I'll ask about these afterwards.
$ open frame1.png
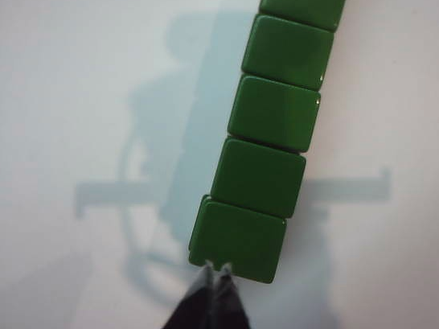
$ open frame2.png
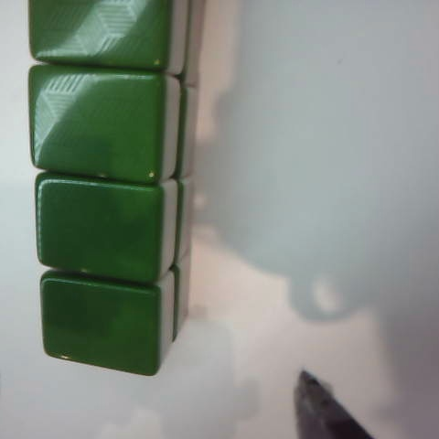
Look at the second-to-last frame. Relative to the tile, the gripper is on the left.
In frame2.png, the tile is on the left.
